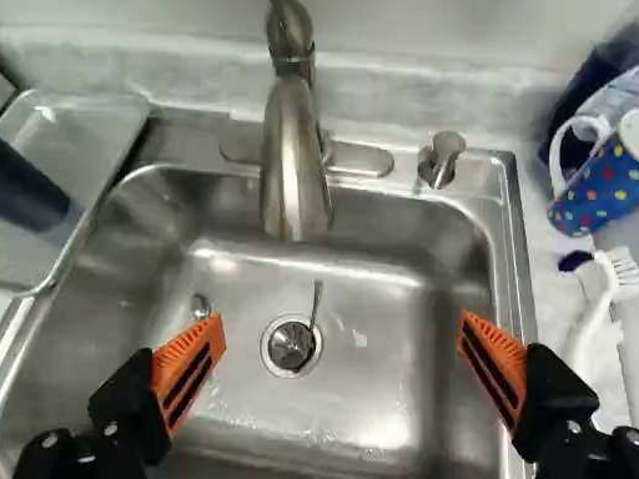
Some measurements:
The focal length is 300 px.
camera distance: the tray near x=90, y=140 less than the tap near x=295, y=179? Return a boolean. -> false
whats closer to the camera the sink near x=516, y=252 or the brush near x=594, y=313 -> the brush
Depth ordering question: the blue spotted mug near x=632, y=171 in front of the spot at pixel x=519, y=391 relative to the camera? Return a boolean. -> false
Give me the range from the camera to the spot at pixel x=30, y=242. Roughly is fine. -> 42 cm
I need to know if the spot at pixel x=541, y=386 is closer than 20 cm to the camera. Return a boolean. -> true
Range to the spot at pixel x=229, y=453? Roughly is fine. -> 45 cm
